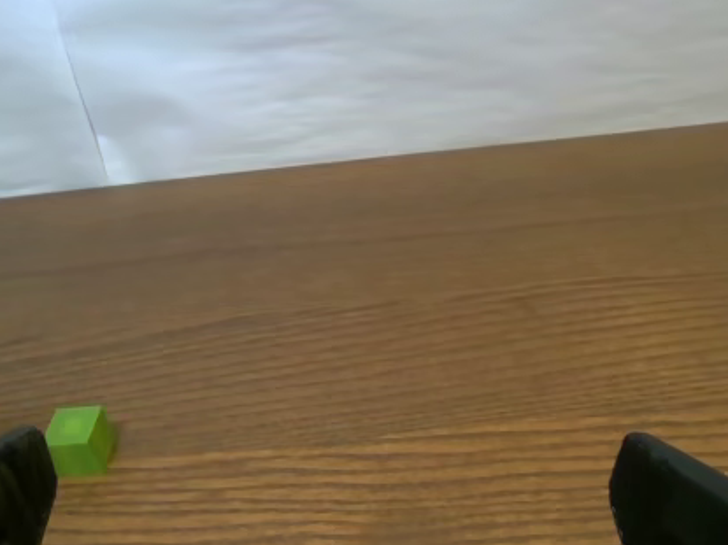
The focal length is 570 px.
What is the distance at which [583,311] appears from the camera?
15.30 inches

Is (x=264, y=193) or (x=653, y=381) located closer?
(x=653, y=381)

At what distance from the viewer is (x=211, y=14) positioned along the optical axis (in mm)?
533

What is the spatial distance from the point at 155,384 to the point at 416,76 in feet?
1.306

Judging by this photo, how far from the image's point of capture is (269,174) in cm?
60.3

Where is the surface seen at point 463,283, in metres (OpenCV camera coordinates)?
(0.072, 0.008, 0.422)

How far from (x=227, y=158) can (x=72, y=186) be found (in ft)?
0.578

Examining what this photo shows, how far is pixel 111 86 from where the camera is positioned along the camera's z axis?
0.562 m

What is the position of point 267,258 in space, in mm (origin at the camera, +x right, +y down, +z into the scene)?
(-80, -11, 466)

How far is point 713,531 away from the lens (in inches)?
2.81

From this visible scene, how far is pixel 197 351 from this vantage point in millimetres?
377

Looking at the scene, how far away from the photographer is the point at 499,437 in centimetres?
30.7

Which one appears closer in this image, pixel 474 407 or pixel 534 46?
pixel 474 407

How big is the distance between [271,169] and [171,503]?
40.8 cm

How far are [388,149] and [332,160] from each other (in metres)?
0.062

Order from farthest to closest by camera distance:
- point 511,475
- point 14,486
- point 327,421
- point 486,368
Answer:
point 486,368 > point 327,421 > point 511,475 > point 14,486

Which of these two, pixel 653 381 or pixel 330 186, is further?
pixel 330 186

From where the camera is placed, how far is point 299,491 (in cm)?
28.5

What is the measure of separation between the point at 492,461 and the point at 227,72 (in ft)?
1.469

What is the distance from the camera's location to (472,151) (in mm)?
618

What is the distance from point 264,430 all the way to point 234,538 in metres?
0.066

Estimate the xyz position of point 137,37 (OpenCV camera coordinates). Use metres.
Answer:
(-0.216, -0.224, 0.538)

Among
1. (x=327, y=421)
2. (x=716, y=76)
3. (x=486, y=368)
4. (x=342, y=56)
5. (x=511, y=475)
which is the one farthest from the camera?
(x=716, y=76)
